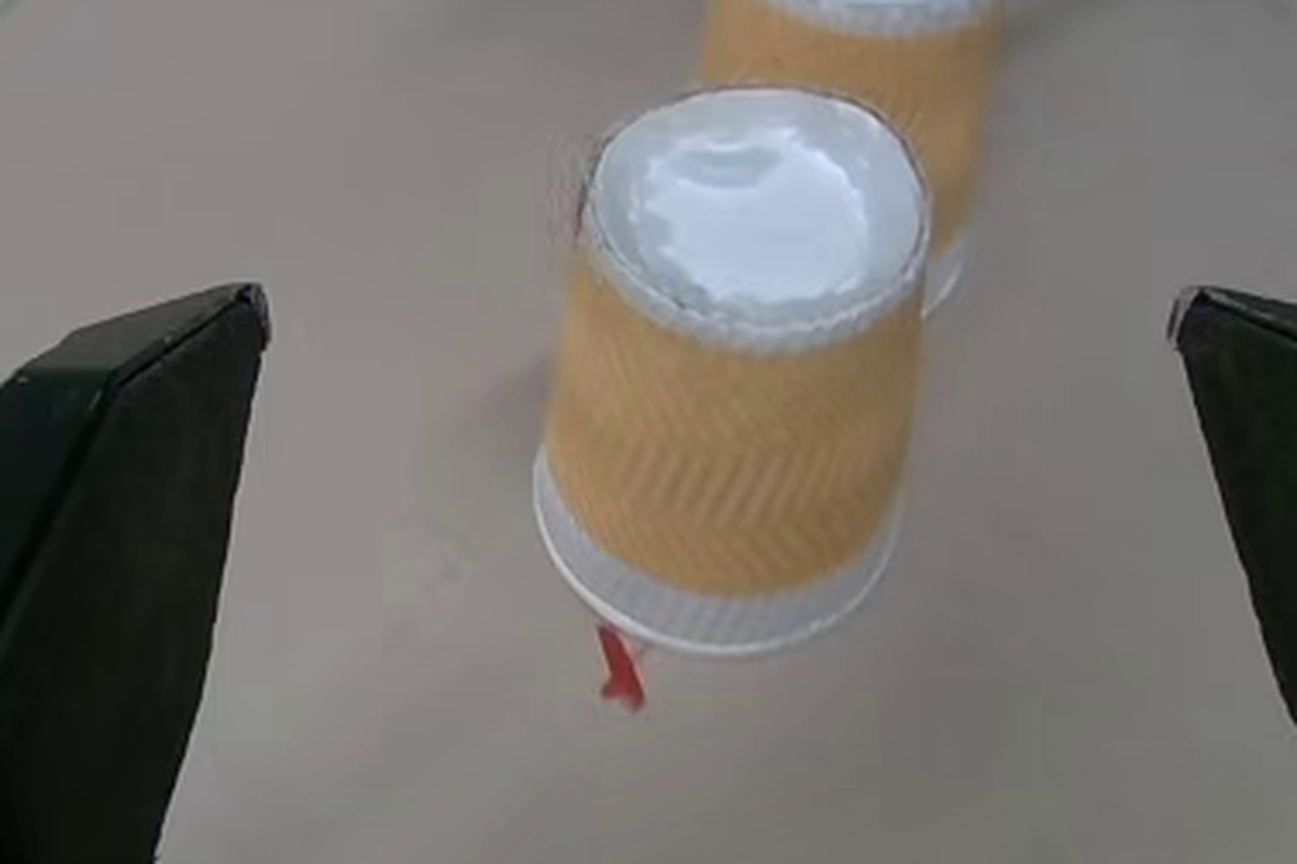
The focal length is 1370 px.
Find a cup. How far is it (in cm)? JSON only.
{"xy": [720, 459], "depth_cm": 21.0}
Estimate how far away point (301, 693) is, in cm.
23.8
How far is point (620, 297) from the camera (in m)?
0.20
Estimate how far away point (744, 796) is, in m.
0.23
